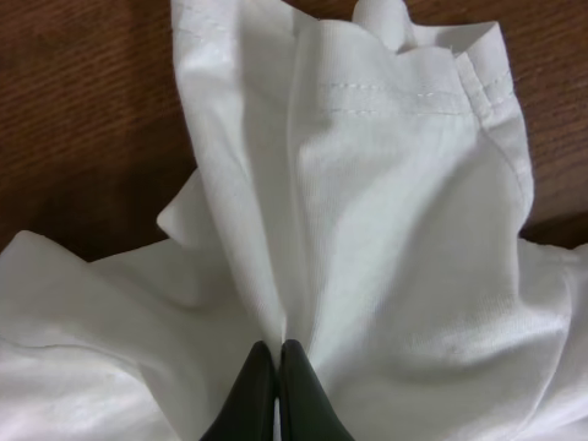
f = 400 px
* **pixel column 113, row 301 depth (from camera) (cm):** 12.8
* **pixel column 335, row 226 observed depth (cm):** 11.6
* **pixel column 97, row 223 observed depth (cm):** 13.8
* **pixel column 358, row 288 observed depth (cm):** 12.2
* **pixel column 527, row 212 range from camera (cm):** 12.5
